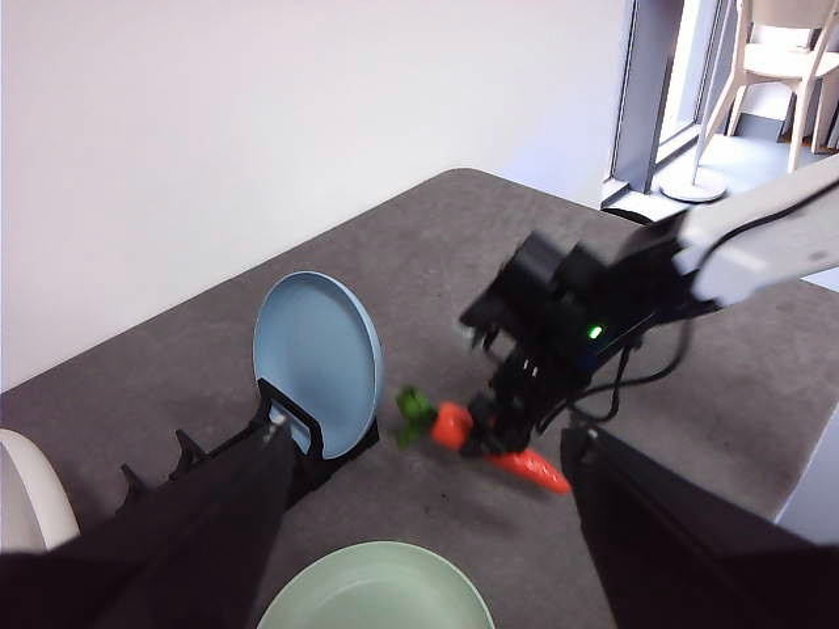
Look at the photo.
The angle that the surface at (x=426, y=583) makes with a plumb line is 61°.
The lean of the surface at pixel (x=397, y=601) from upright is 82°.
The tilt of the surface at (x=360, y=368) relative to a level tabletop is 63°.
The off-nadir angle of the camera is 52°.
